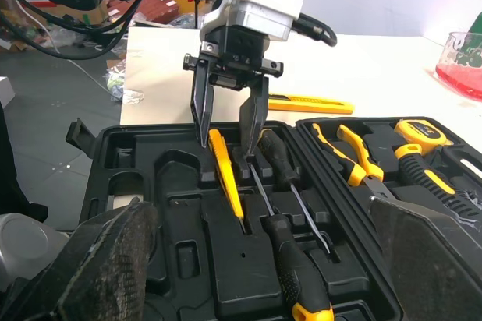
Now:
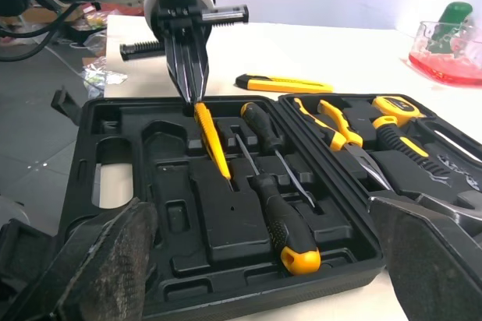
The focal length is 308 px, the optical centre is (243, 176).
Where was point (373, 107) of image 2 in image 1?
[396, 133]
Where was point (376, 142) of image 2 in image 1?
[398, 174]
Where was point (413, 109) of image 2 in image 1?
[439, 135]
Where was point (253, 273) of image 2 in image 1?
out of view
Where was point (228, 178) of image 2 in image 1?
[240, 217]
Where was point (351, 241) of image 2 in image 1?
[367, 293]
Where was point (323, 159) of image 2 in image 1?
[340, 197]
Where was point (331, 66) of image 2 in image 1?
[352, 81]
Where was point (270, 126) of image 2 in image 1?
[286, 157]
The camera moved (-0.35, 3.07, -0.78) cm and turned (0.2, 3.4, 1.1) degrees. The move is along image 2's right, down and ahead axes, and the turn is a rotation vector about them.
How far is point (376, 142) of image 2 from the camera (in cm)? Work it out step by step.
In image 1: (398, 174)
Lens distortion: small
Without the rotation = (398, 174) rotated by (-0.2, -3.4, -1.1) degrees = (376, 172)
Shift in y = 172 - 142 = 30 px
Pixels from centre = 172 - 176 = -4 px
Depth = (focal length * move down - pixels from centre * move ahead) / shift = (308 * 3.07 - (-4) * (-0.78)) / 30 = (945.56 - 3.12) / 30 = 942.44 / 30 = 31.4 cm
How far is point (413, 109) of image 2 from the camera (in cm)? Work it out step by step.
In image 1: (439, 135)
Lens distortion: small
Without the rotation = (439, 135) rotated by (-0.2, -3.4, -1.1) degrees = (413, 134)
Shift in y = 134 - 109 = 25 px
Pixels from centre = 134 - 176 = -42 px
Depth = (focal length * move down - pixels from centre * move ahead) / shift = (308 * 3.07 - (-42) * (-0.78)) / 25 = (945.56 - 32.76) / 25 = 912.8 / 25 = 36.5 cm
